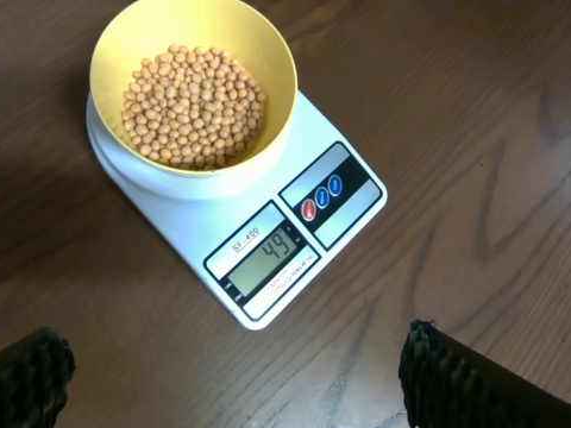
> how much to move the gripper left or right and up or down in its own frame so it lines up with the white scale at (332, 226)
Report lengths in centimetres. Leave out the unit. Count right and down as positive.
6.9, 6.0
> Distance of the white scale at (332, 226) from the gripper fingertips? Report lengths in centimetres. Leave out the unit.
20.2
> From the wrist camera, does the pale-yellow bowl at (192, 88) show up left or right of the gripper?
left
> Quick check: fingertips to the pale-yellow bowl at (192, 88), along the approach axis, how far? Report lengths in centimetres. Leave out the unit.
19.6
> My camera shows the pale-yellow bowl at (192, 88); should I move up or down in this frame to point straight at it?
up
